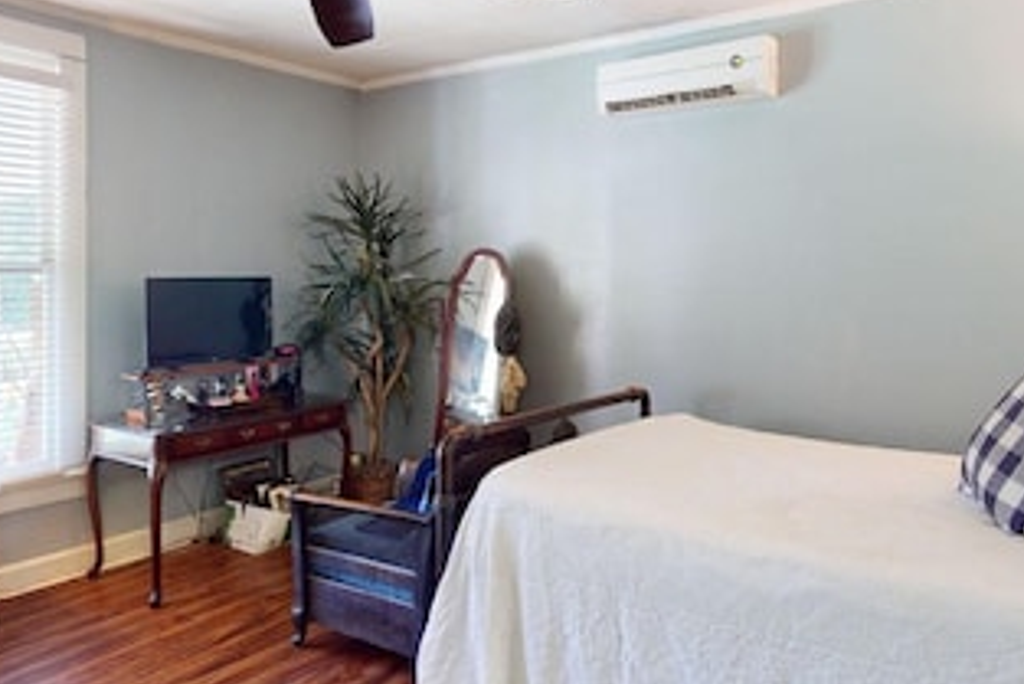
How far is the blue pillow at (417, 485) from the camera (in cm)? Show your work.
Endpoints: (429, 448), (417, 512)
True size: about 20.3 cm
Size in pixels = sqrt((429 - 417)^2 + (512 - 448)^2) = 65 px
Focal length: about 820 px
Depth = focal length * true size / size in pixels = 820 * 20.3 / 65 = 256.1 cm
